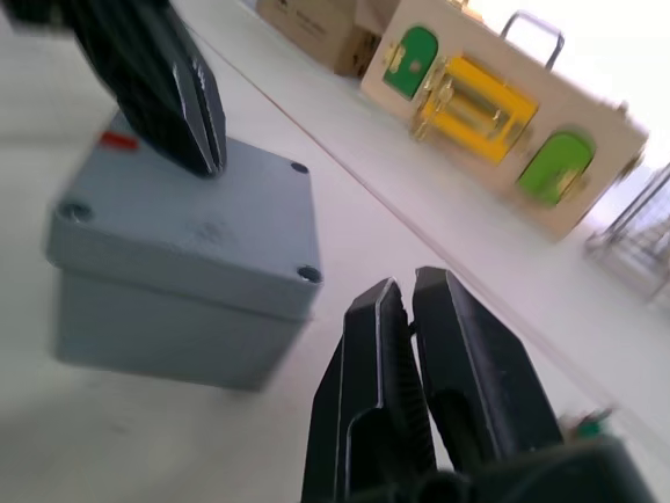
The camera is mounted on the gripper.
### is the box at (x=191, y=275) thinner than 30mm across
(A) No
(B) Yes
A

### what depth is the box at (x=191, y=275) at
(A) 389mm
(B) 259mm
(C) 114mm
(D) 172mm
C

